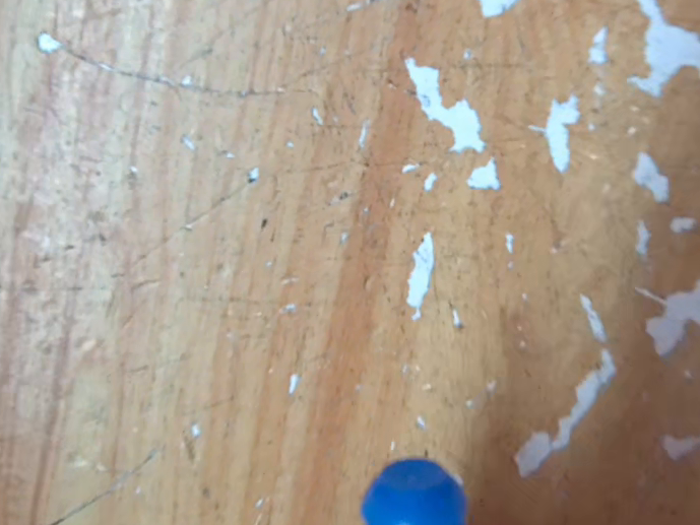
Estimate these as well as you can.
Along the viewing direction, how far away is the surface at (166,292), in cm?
14.7 centimetres

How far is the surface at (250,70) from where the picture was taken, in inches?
5.4 inches

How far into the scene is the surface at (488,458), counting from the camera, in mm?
152 millimetres

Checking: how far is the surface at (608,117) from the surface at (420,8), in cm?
4.5 centimetres

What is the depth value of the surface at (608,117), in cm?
13.8 centimetres

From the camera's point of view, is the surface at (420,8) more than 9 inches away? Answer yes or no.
no

